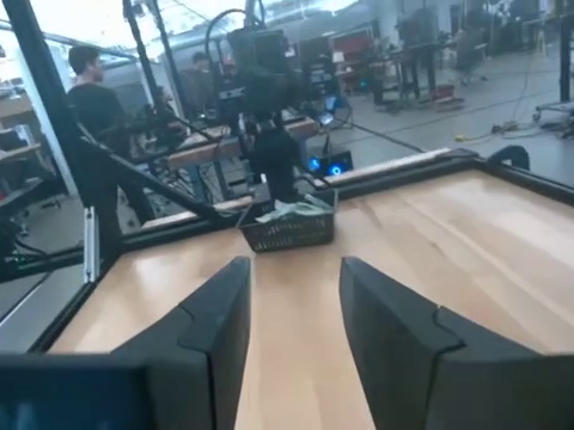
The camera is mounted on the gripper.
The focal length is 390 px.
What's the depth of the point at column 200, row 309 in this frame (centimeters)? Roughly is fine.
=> 7
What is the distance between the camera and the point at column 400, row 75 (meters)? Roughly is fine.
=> 4.59
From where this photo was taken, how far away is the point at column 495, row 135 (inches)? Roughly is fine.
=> 153
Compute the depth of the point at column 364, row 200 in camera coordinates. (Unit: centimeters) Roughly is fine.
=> 73
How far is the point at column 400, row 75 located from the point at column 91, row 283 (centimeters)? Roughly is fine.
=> 462
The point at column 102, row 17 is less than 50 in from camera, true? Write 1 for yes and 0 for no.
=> 0
